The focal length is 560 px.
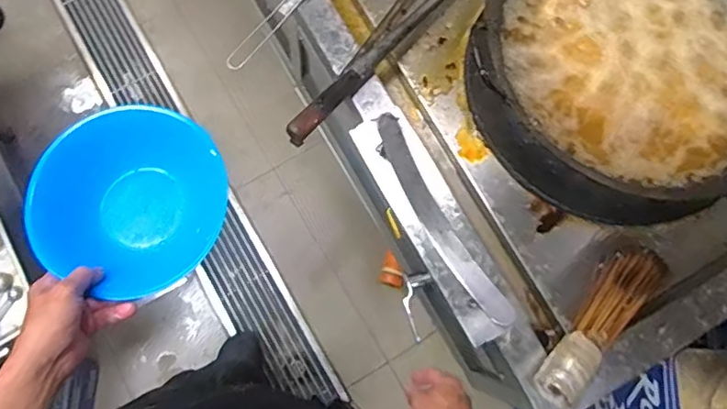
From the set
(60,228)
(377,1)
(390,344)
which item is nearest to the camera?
(60,228)

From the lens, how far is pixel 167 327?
153.5 cm

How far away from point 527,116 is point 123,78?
1321 mm

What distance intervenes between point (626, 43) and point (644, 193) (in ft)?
0.688

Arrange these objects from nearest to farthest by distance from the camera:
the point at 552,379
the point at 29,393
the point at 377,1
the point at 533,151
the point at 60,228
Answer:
1. the point at 29,393
2. the point at 60,228
3. the point at 552,379
4. the point at 533,151
5. the point at 377,1

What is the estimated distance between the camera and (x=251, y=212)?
1577 mm

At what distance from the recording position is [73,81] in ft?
5.307

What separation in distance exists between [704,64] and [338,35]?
50.7 centimetres

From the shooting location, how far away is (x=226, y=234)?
1.548 m

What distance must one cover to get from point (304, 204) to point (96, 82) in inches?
29.35

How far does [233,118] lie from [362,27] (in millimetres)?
823

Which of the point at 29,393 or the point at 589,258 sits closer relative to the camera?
the point at 29,393

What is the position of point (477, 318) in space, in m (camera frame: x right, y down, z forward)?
(0.144, 0.145, 0.760)

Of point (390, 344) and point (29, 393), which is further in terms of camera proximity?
point (390, 344)

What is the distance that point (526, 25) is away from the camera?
30.89 inches

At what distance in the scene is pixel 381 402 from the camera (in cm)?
152.2

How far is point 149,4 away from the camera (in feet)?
5.505

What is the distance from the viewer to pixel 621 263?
0.794 meters

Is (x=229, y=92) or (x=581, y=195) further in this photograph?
(x=229, y=92)

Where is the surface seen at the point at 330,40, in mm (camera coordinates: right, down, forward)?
(-50, -244, 817)

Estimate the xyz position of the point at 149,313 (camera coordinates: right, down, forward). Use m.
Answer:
(-0.591, 0.297, 1.525)

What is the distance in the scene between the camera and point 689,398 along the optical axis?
911 millimetres

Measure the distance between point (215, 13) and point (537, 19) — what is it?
117.4 centimetres
